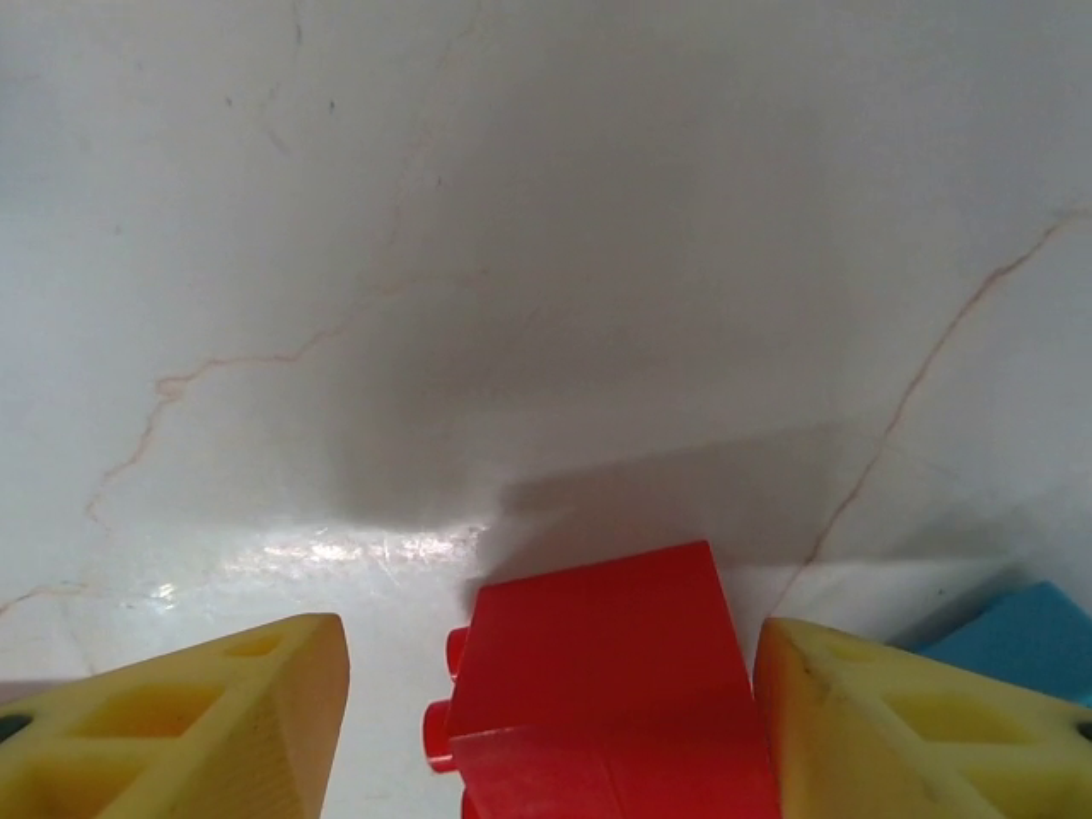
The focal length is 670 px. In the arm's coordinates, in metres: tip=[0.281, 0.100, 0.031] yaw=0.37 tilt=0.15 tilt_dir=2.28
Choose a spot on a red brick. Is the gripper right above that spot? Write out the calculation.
Red brick: at (606, 683)
Where the gripper would land: (552, 649)
Gap right in the image ≈ 0.008 m
Gap up in the image ≈ 0.000 m
Image right, in the arm's axes = (cos(yaw), sin(yaw)) = (cos(0.37), sin(0.37)) = (0.932, 0.362)
Image up, in the arm's axes = (-sin(yaw), cos(yaw)) = (-0.362, 0.932)
Move = gap right * image right + gap up * image up = 0.008 * (0.932, 0.362) + 0.000 * (-0.362, 0.932) = (0.007, 0.003) m
Goal = tip + move = (0.281, 0.100) + (0.007, 0.003) = (0.288, 0.103) m
Distance to move = sqrt(0.007^2 + 0.003^2) = 0.008 m
Lined up (within 0.02 m)? 0.008 < 0.02, so yes
